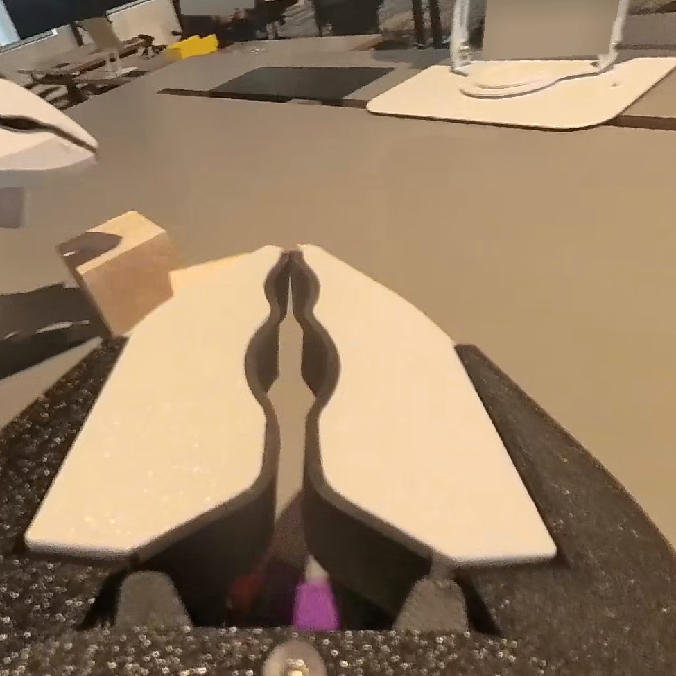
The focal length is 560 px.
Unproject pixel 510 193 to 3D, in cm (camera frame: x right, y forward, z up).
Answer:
(10.6, 35.2, 9.2)

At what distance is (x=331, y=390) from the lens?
0.086m

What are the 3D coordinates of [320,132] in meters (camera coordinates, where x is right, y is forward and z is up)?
(-0.017, 0.508, 0.196)

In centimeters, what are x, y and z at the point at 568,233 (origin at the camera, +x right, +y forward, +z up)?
(12.3, 30.9, 5.9)

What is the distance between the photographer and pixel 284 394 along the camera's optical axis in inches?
10.09

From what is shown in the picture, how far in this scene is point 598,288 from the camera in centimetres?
27.0

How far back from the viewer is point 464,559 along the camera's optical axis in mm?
66

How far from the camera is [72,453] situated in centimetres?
7.2

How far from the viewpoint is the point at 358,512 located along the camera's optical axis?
69 mm

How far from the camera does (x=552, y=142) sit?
1.294ft

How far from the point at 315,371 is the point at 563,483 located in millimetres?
44

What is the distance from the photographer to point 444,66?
0.572 metres

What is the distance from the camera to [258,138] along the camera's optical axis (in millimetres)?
535
